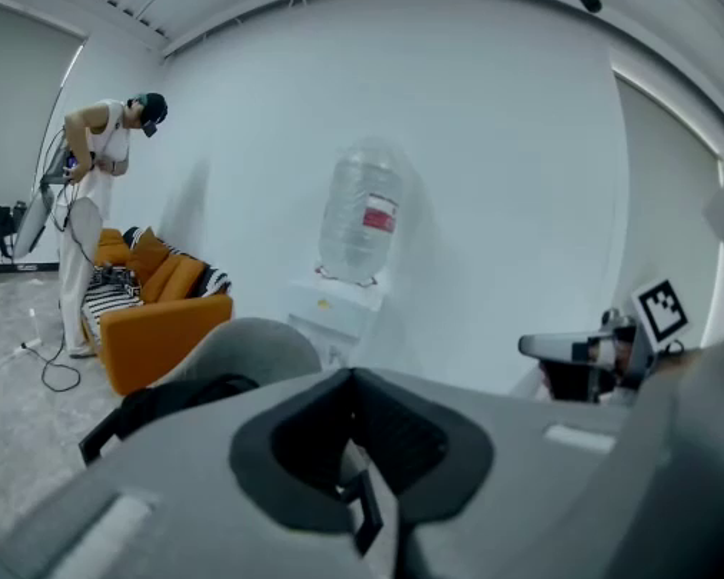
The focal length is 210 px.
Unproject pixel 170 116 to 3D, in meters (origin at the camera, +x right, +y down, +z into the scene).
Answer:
(-1.615, -1.452, 1.079)

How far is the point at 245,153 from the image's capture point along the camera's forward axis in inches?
37.79

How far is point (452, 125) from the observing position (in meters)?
0.739

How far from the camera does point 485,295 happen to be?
804 mm

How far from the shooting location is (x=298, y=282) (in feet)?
2.172

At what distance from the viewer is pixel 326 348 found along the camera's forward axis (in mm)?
683

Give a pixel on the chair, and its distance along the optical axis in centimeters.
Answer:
(253, 343), 46.4 centimeters

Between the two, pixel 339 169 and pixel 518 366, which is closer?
pixel 339 169

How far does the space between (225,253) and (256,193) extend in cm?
38.0

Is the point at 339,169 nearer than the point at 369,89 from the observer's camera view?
Yes

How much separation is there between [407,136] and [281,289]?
90.5cm

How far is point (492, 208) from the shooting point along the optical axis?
0.756 meters

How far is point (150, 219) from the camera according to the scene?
3.924 feet

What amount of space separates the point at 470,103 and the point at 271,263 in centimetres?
119.0

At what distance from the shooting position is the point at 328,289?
0.661 metres

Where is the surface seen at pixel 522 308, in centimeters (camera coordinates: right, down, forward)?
(64.3, 8.6, 77.5)

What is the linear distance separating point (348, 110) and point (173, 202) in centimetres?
133.1

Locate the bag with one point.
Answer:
(156, 405)

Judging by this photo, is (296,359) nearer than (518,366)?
Yes
